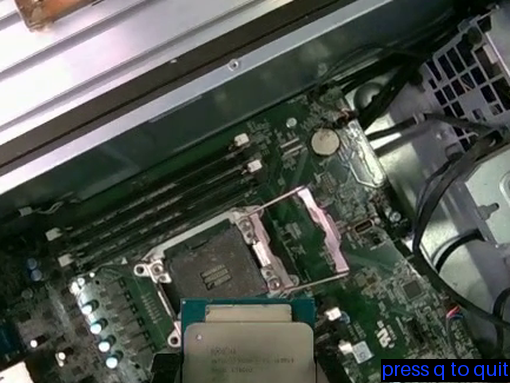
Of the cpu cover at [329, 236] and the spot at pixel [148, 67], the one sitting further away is the spot at pixel [148, 67].
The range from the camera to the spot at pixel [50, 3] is 352 millimeters.
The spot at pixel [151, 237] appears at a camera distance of 333 millimeters.
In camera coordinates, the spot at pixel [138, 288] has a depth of 331 millimeters.
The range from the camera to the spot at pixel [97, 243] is 329 millimeters.
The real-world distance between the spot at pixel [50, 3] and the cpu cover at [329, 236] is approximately 277 millimeters.
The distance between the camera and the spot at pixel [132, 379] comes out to 326 millimeters.
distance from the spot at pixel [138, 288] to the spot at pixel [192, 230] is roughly 57 millimeters
